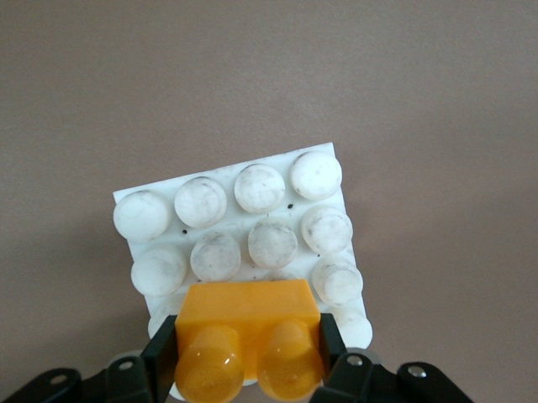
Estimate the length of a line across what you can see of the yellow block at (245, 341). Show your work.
Real size ≈ 5.8 cm
Opposite edges: (178, 344), (318, 339)
Size in the image = √((318 − 178)² + (344 − 339)²) = 140 px
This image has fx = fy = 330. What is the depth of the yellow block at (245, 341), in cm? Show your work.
Distance from the camera = focal length × real size / size in the image = 330 × 5.8 / 140 = 13.7 cm
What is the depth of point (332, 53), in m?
0.187
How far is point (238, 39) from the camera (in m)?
0.181
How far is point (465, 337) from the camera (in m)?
0.219
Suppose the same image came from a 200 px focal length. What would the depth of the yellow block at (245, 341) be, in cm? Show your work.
Distance from the camera = focal length × real size / size in the image = 200 × 5.8 / 140 = 8.3 cm
